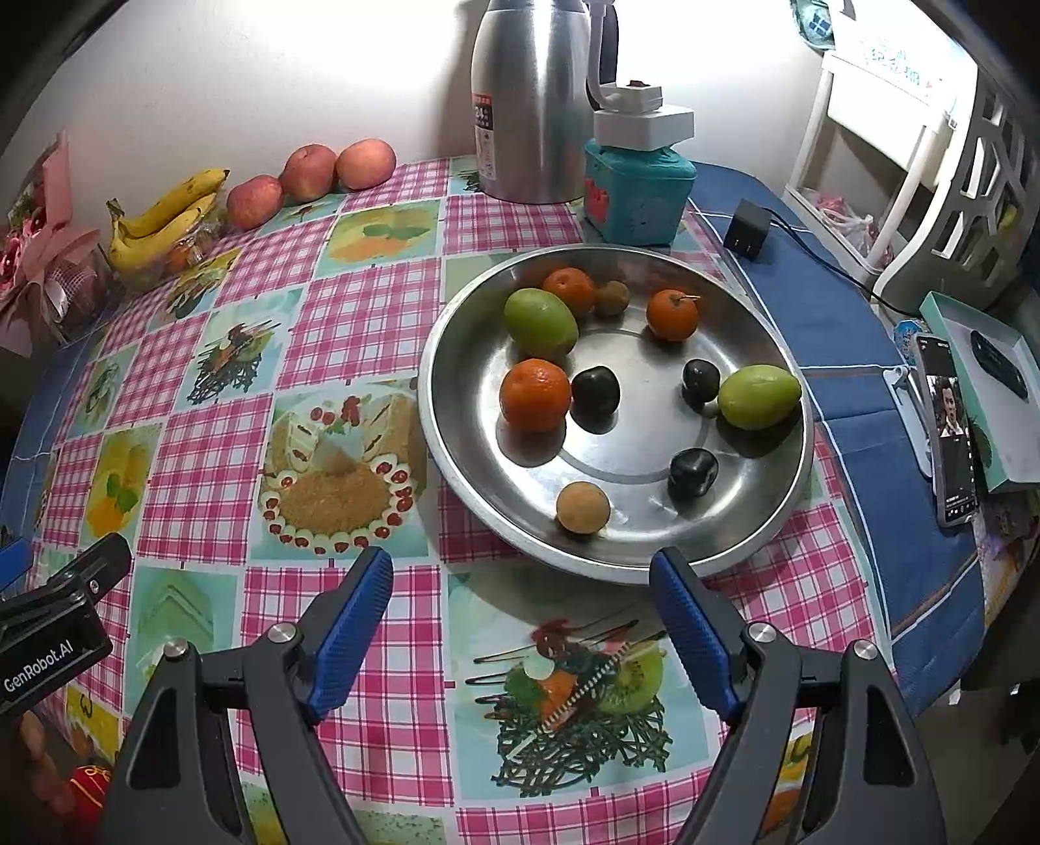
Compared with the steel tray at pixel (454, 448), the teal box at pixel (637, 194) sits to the right in the photo.
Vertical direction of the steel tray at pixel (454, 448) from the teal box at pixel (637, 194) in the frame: down
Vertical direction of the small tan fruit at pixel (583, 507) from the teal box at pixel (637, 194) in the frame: down
